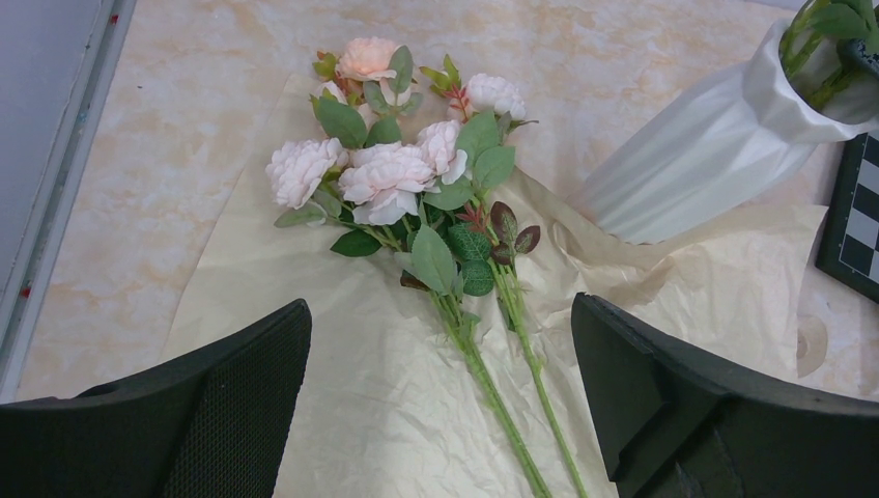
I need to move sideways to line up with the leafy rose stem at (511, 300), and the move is 56 millimetres right.
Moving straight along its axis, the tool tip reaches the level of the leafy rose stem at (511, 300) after 135 millimetres.
